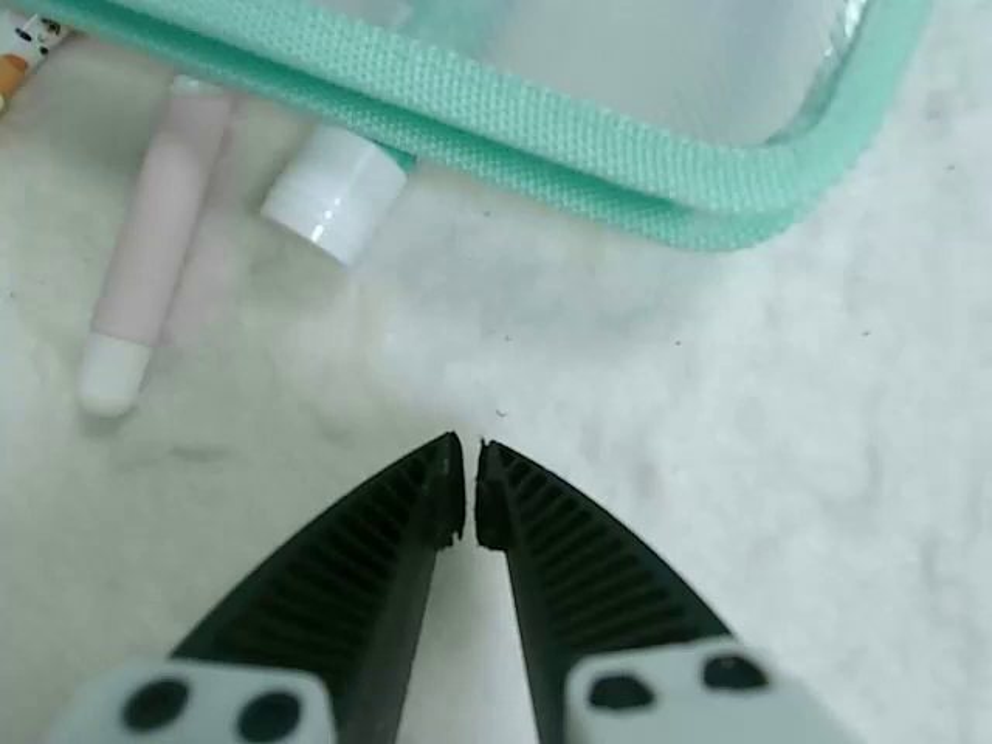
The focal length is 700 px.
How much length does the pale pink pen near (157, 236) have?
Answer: 0.075 m, roughly.
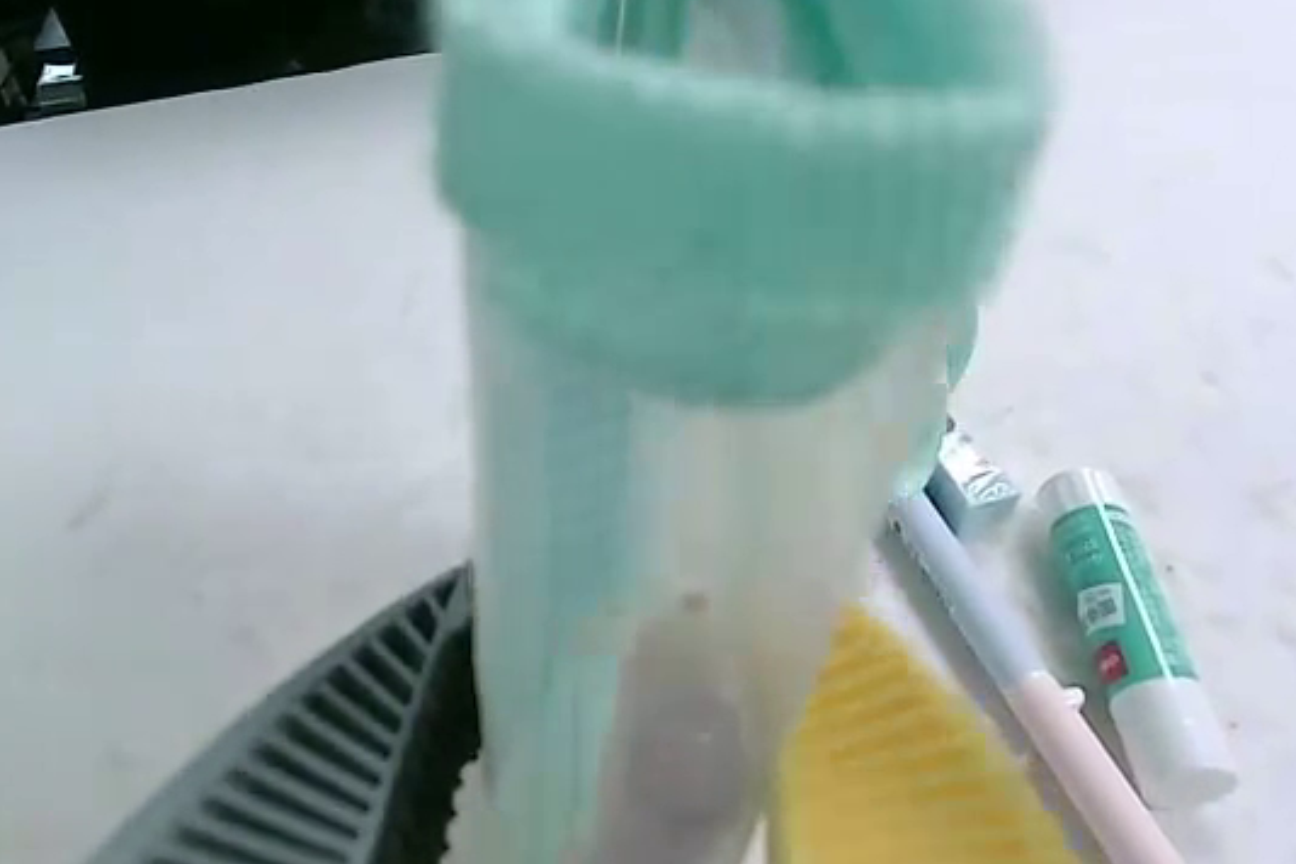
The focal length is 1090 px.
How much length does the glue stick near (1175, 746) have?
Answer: 0.082 m, roughly.
